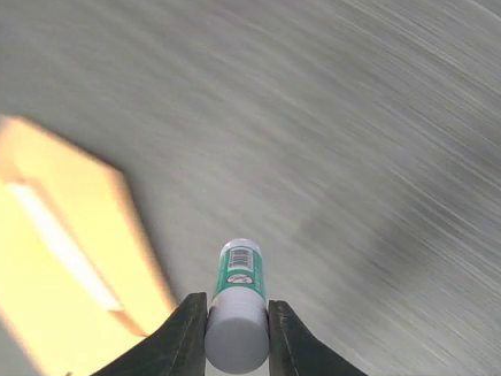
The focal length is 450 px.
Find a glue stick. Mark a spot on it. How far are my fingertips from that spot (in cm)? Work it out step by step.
Where the fingertips would meet: at (236, 310), depth ≈ 14.9 cm
Glue stick: at (237, 334), depth ≈ 12.6 cm
Ahead = object depth − fingertip depth = 12.6 − 14.9 = -2.3 cm
Right of the fingertips ≈ 0.1 cm
Down from the fingertips ≈ 0.4 cm
Straight-line distance = √(ahead² + right² + down²) = √((-2.3)² + 0.1² + 0.4²) = 2.3 cm
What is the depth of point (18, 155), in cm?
35.6
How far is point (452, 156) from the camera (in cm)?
25.8
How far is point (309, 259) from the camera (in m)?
0.289
